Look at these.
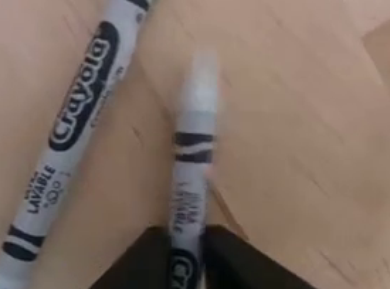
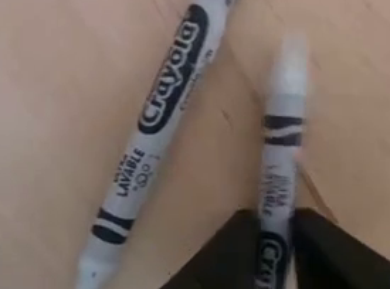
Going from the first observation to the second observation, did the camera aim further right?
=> no
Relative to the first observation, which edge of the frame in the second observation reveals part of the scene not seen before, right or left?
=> left
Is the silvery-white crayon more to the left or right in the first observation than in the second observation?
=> left
